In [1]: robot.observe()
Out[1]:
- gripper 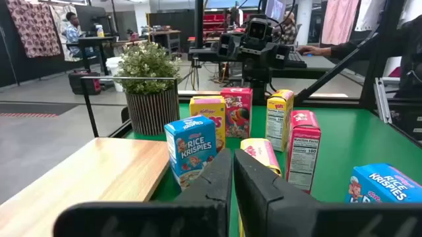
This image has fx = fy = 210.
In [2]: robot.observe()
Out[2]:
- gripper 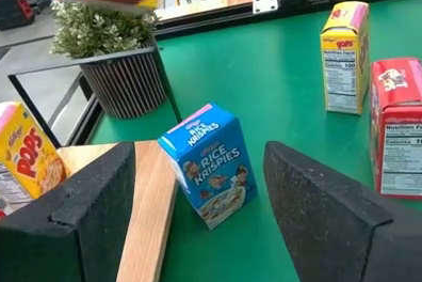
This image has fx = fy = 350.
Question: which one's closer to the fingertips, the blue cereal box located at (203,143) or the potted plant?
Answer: blue cereal box

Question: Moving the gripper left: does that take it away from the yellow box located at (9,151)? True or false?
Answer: False.

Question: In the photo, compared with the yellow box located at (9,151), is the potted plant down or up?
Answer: up

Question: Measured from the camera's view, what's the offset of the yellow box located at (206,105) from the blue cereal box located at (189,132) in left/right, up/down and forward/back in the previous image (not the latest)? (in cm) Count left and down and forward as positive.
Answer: -2.2, -4.8, 11.1

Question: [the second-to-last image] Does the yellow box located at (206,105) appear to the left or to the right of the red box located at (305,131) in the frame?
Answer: left

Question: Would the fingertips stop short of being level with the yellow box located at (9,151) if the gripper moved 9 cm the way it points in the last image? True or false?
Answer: True.

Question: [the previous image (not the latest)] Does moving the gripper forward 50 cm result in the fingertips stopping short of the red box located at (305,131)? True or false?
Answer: False.

